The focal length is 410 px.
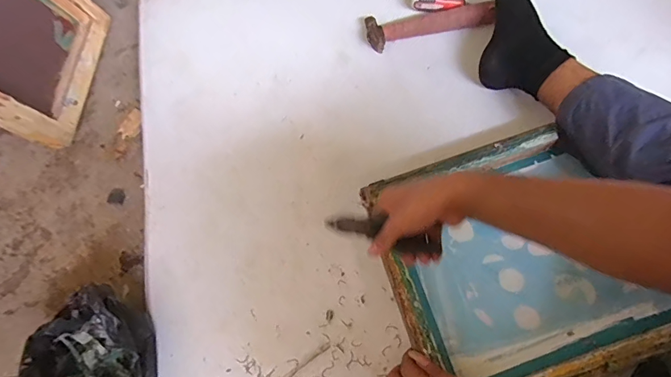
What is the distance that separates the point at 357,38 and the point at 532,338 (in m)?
0.585

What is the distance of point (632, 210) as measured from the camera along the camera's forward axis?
34.9cm

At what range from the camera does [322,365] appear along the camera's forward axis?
22.53 inches

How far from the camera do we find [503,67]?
2.237 feet

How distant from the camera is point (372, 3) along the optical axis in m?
0.788

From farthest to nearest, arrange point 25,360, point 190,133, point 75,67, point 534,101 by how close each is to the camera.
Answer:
point 75,67 > point 190,133 > point 534,101 > point 25,360

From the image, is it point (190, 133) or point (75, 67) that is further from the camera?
point (75, 67)

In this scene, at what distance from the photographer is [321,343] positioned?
0.584 metres

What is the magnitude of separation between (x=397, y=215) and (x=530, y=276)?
0.262 meters

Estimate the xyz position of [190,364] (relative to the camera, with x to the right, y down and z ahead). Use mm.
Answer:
(-199, 243, 581)

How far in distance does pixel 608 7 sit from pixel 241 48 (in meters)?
0.746

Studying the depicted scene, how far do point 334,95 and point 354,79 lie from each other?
0.156ft

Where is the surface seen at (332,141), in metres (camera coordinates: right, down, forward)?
(-0.004, -0.081, 0.702)

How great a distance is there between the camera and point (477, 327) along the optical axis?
568 millimetres

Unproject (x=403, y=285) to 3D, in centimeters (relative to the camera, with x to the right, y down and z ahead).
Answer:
(9.7, 13.7, 57.1)

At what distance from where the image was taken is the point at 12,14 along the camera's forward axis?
2.405 ft

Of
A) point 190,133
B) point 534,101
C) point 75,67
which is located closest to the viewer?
point 534,101

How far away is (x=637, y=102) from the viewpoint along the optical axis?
1.749 feet

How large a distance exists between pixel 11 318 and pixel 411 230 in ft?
2.100

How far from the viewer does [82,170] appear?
759mm

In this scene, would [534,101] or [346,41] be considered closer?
[534,101]

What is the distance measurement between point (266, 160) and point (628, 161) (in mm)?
529

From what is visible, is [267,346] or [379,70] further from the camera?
[379,70]
